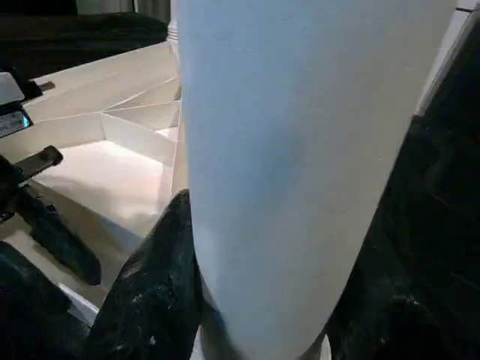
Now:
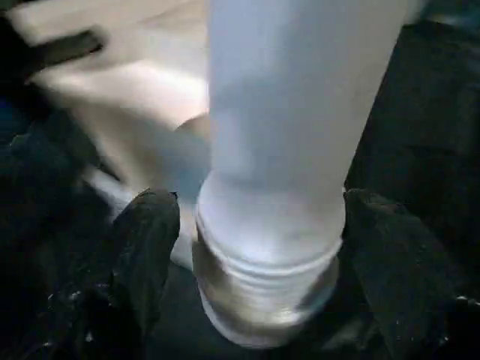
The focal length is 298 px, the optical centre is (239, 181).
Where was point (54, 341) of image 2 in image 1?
on the gripper
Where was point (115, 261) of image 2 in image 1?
on the gripper
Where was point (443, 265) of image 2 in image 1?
on the gripper
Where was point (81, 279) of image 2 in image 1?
on the gripper
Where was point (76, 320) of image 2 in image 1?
on the gripper
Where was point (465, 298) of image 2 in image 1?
on the gripper
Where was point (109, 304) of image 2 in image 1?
on the gripper
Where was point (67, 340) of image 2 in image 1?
on the gripper
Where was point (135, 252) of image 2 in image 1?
on the gripper
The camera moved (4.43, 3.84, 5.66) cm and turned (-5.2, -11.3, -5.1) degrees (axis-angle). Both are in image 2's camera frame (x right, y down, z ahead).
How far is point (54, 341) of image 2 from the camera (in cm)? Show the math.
Same point in image 1: it moves with the camera, so can't triangulate
Depth by eye ≈ 5.0 cm
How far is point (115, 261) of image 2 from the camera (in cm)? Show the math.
Same point in image 1: it moves with the camera, so can't triangulate
Depth by eye ≈ 6.2 cm
